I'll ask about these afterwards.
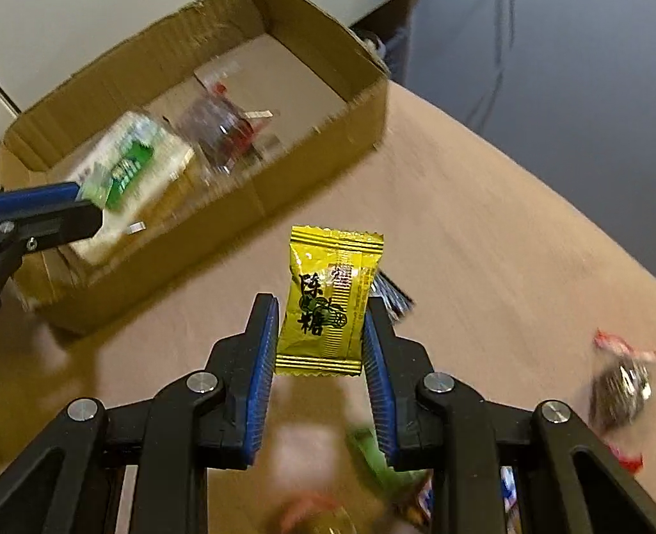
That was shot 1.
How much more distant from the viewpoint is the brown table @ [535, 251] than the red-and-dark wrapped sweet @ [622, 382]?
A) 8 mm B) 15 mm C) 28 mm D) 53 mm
D
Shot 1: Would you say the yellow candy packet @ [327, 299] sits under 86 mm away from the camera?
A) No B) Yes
A
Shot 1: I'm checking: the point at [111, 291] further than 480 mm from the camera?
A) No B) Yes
A
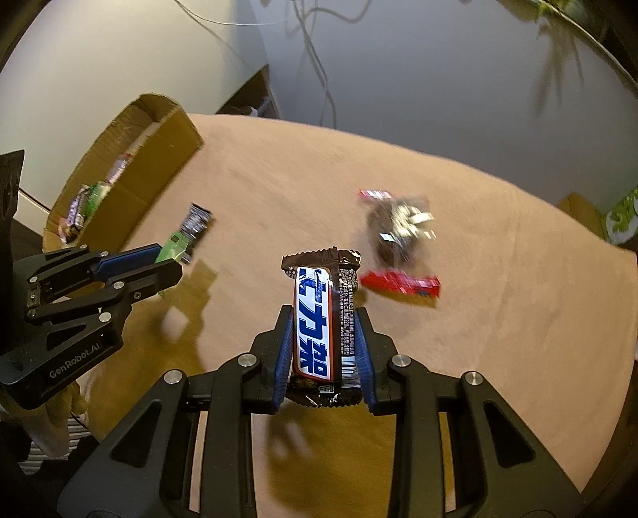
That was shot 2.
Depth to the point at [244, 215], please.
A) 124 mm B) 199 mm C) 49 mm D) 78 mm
B
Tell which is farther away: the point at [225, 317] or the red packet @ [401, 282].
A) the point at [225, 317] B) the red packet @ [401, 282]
A
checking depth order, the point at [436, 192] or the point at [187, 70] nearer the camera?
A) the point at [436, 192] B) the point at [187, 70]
A
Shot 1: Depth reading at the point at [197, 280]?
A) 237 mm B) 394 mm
A
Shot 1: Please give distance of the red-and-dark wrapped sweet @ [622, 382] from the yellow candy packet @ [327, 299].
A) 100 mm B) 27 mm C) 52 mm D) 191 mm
D
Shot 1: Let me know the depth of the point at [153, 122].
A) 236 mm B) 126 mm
A
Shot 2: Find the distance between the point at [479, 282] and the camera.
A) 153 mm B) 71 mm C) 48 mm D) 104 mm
A
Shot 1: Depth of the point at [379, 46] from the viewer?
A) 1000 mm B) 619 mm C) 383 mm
B
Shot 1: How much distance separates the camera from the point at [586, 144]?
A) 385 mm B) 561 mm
B
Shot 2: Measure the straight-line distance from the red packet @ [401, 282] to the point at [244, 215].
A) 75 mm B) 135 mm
B
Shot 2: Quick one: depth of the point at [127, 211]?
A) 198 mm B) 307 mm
A
